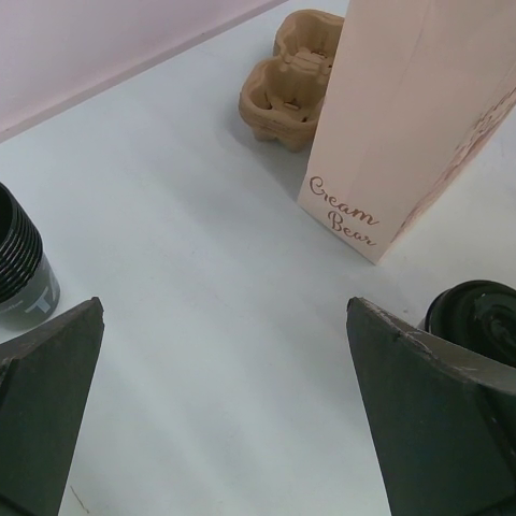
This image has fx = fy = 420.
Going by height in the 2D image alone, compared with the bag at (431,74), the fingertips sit lower.
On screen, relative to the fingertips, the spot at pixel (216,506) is lower.
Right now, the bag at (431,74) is 22.4 cm from the gripper tips.
